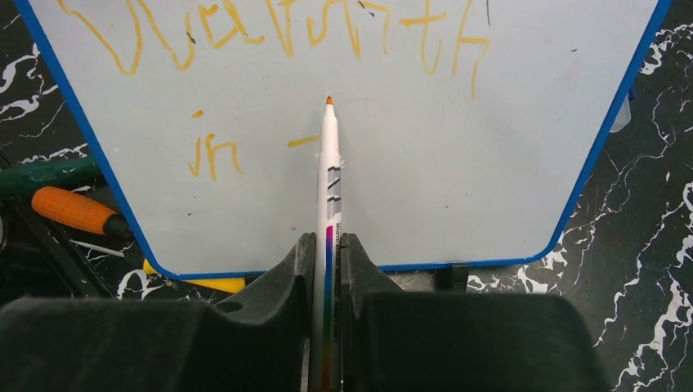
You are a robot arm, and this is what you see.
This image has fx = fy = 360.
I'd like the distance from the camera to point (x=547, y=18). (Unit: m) About 0.166 m.
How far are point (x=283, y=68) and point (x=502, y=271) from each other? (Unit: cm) Close to 23.4 cm.
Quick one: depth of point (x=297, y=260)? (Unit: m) The depth is 0.106 m.
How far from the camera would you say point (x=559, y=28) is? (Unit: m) Maybe 0.169 m.
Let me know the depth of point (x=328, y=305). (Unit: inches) 4.3 in, roughly.
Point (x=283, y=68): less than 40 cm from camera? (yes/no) yes
